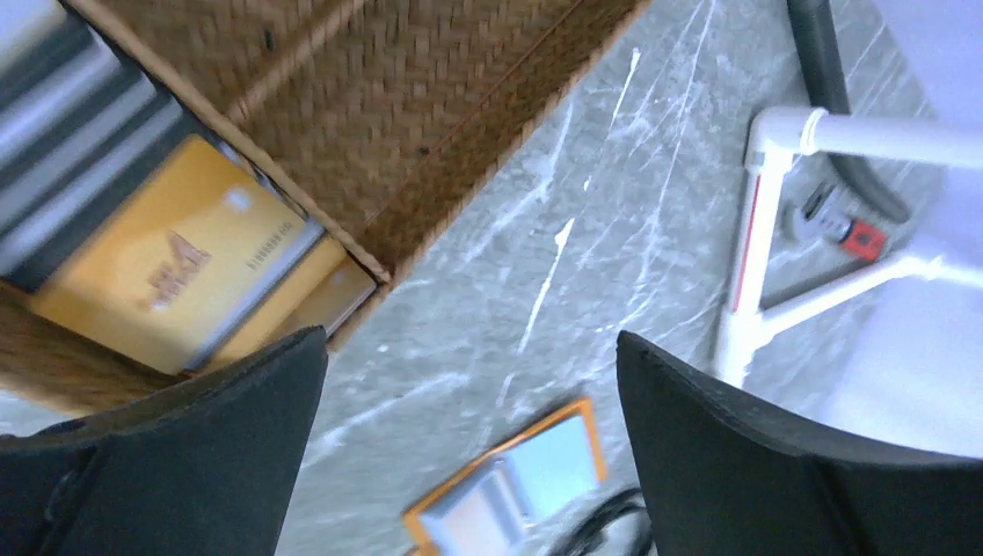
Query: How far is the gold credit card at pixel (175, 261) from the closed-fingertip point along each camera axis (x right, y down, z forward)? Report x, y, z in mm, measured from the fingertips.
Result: (-117, -25, 45)
